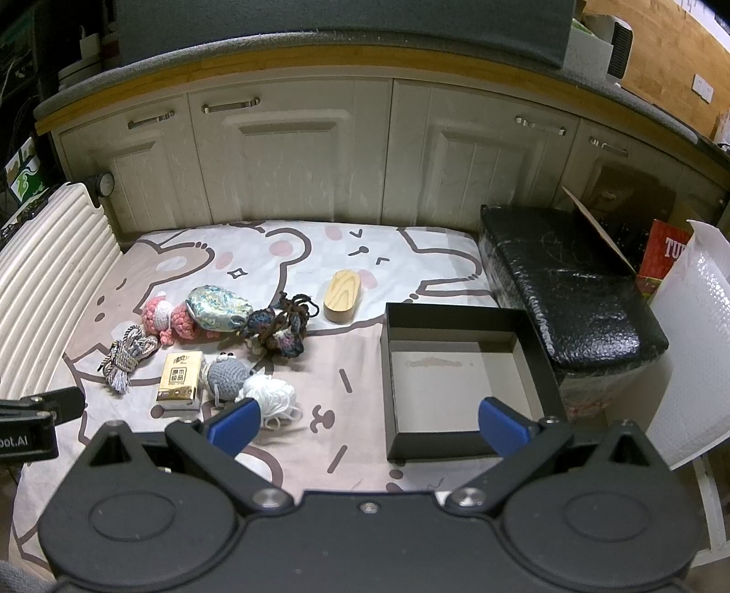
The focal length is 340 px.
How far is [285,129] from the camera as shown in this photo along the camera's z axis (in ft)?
1.66

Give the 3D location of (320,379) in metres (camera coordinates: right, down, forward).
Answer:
(-0.064, 0.079, 0.413)

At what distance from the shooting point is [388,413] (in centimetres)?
35.4

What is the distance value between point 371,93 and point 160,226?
52.1cm

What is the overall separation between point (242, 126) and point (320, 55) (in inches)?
7.39

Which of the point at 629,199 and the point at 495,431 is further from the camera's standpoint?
the point at 629,199

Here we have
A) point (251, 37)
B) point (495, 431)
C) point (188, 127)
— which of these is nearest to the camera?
point (495, 431)

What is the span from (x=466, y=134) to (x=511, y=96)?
11.0 centimetres

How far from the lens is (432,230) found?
650 mm

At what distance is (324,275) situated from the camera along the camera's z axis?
55.1 centimetres

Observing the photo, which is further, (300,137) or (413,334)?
(300,137)

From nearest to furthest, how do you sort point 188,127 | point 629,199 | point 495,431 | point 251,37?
point 495,431
point 251,37
point 188,127
point 629,199

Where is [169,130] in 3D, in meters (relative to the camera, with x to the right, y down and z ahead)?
(-0.370, -0.340, 0.471)

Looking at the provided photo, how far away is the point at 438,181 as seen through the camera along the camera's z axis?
58.8 cm

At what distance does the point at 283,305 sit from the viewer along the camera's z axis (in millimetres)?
431

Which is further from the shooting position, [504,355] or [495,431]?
[504,355]

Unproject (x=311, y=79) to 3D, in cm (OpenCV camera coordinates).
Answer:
(-9.6, -37.3, 43.5)

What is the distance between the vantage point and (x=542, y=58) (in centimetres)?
36.1

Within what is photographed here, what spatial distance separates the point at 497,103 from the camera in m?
0.46

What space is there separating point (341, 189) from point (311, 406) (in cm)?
40.3

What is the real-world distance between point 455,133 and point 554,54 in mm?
231

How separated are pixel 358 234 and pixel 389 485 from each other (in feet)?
1.47

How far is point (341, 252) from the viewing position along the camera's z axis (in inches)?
23.32
